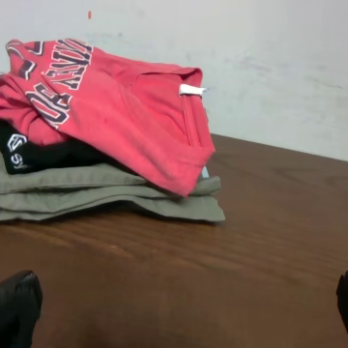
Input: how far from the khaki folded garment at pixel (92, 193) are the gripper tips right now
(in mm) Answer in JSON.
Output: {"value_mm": 244}
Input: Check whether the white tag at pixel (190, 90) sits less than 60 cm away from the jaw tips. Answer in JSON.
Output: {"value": true}
